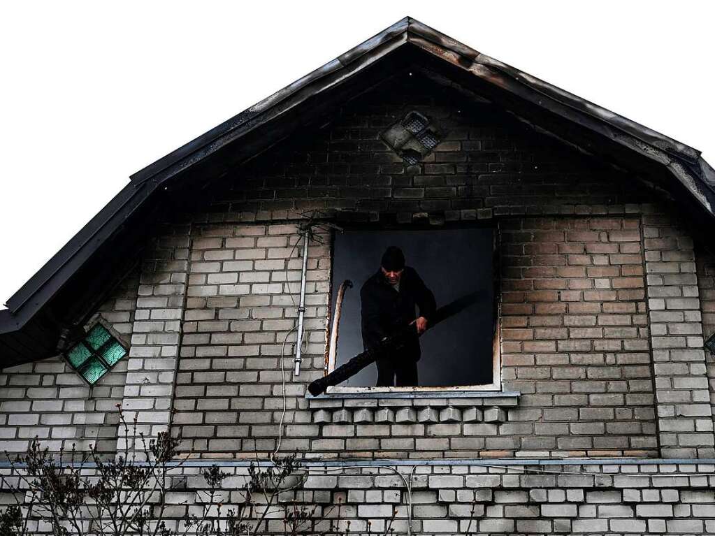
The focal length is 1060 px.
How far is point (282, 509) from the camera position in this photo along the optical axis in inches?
309

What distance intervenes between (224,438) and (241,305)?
3.70 ft

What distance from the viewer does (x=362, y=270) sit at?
9.08 meters

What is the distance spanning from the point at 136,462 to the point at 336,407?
1.58 meters

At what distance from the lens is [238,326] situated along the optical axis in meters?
8.61

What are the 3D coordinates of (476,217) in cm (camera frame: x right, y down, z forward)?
(98, -42, 877)

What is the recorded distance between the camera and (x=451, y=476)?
7789 millimetres

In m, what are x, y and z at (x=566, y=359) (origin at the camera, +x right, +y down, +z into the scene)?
(1.61, 0.70, 8.16)

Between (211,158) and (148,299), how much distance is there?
1276mm

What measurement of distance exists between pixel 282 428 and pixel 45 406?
197 cm

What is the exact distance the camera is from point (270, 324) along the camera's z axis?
28.1ft

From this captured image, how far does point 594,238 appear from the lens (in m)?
8.60

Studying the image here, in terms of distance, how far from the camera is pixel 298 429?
8148mm

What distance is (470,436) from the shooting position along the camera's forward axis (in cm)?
796

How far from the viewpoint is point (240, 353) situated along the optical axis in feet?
27.9

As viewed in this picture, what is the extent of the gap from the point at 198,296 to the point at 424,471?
240 cm

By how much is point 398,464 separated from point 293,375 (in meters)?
1.13

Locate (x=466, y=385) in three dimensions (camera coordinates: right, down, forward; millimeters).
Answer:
(846, 911, 8235)
